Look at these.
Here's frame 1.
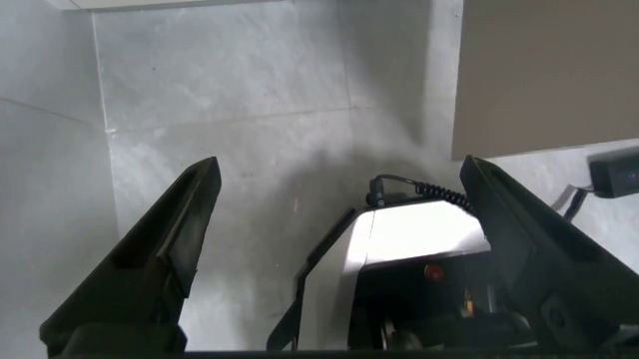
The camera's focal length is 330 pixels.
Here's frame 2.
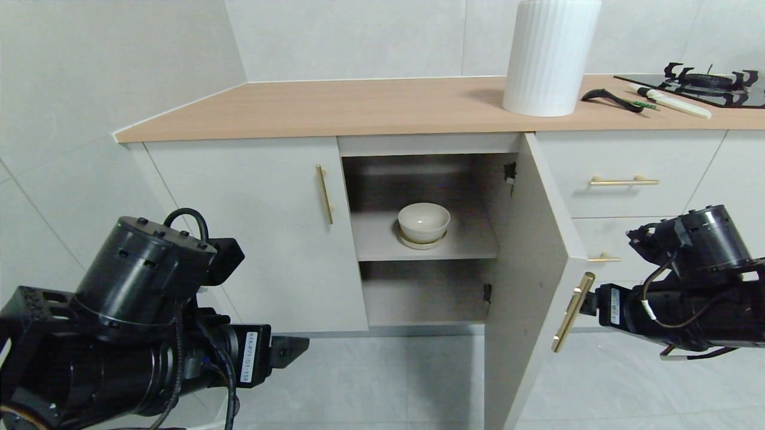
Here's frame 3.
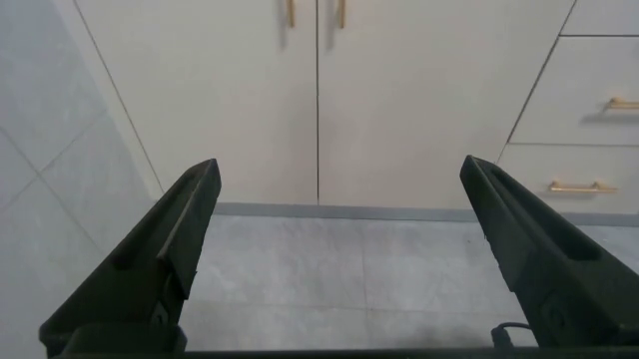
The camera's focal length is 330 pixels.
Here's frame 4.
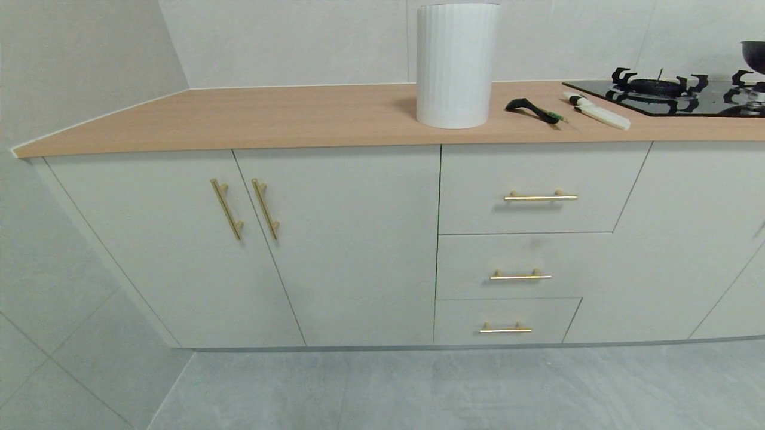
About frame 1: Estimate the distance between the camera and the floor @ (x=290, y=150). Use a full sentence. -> The distance between the lens and the floor @ (x=290, y=150) is 746 mm.
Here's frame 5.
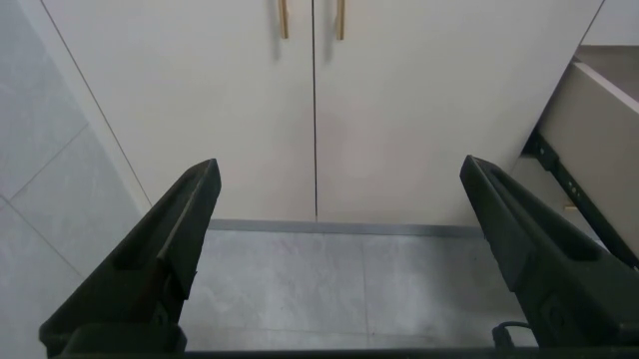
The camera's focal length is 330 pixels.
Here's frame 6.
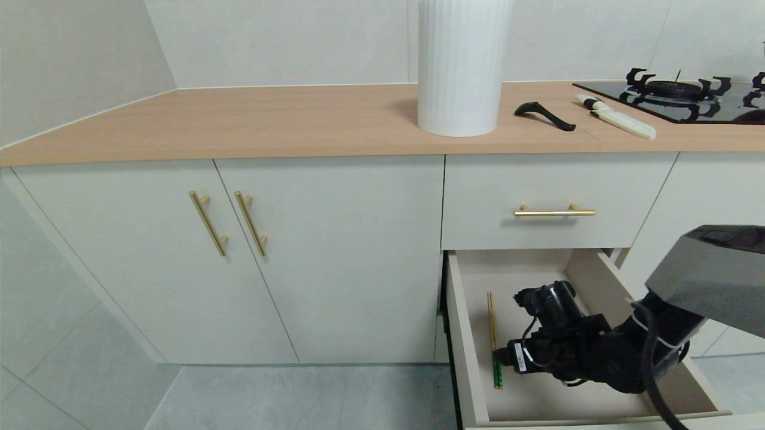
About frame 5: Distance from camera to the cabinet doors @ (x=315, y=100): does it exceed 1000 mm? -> no
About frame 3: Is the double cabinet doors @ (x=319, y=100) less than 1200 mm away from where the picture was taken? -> yes
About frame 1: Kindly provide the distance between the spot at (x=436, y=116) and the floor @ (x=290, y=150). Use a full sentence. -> The spot at (x=436, y=116) and the floor @ (x=290, y=150) are 359 mm apart.
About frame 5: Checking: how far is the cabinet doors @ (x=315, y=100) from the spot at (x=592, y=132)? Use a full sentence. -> The spot at (x=592, y=132) lies at a distance from the cabinet doors @ (x=315, y=100) of about 407 mm.
